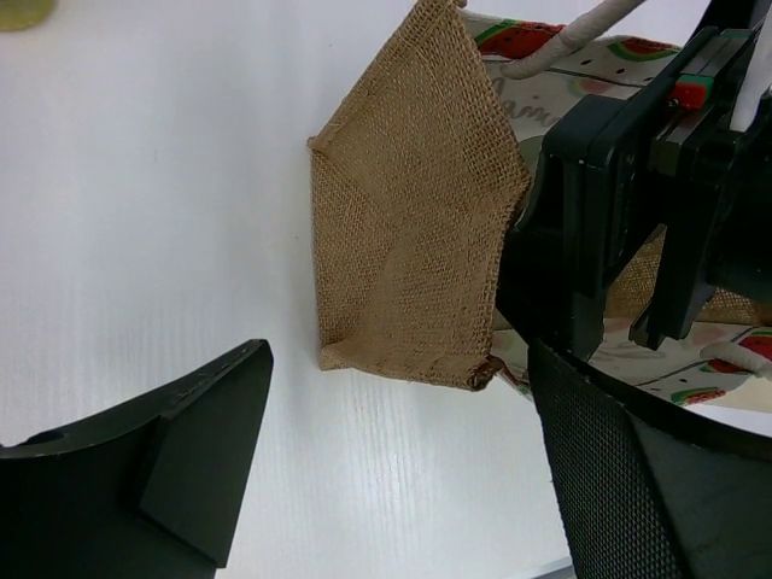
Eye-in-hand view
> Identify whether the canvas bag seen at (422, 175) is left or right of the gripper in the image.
Right.
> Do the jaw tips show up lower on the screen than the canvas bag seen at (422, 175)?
Yes.
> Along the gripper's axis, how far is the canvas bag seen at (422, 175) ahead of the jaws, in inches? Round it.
3 in.
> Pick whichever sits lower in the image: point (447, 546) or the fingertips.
Point (447, 546).
